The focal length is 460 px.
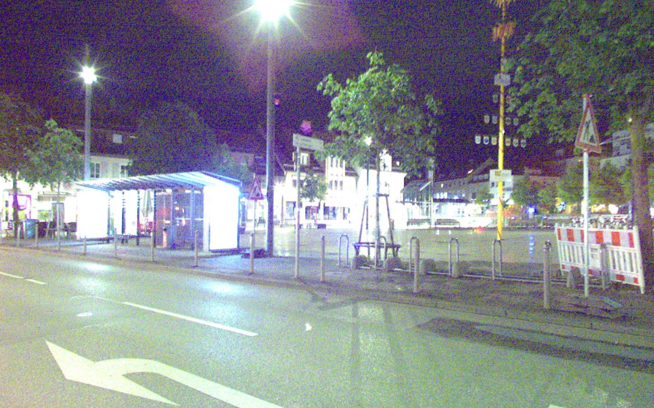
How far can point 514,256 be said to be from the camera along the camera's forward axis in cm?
1465

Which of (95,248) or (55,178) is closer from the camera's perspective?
(95,248)

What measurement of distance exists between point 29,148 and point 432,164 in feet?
80.1

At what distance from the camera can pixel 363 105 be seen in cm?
1119

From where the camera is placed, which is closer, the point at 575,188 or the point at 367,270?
the point at 367,270

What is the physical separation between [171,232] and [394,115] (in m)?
8.99

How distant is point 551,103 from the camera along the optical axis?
374 inches

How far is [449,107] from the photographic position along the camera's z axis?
474 inches

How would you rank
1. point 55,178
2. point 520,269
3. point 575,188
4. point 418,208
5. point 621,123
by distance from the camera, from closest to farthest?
point 621,123 < point 520,269 < point 55,178 < point 418,208 < point 575,188

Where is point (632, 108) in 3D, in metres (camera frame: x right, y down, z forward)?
(5.56, -1.70, 9.14)

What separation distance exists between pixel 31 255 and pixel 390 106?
13558 millimetres

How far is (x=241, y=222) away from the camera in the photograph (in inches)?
603

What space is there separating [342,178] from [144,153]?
30301 millimetres

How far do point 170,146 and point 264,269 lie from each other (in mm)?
22618

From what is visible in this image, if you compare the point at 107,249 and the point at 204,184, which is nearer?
the point at 204,184

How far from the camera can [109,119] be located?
41909 millimetres

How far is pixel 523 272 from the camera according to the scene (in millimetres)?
10832

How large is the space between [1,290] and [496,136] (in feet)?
72.4

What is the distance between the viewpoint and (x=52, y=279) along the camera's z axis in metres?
9.56

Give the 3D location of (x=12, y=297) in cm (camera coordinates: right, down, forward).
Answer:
(-533, 156, 730)

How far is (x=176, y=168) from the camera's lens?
1240 inches

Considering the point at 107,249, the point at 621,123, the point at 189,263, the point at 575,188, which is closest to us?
the point at 621,123

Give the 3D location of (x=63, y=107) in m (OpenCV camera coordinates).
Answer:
(-24.08, -8.63, 39.83)
